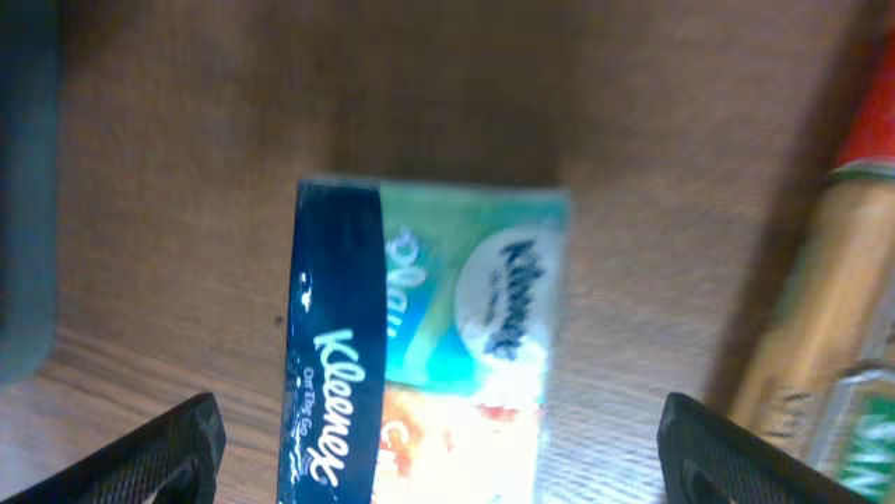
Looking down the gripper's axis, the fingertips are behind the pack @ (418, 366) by 23 millimetres.
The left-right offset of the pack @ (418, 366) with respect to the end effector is 6 millimetres to the left.
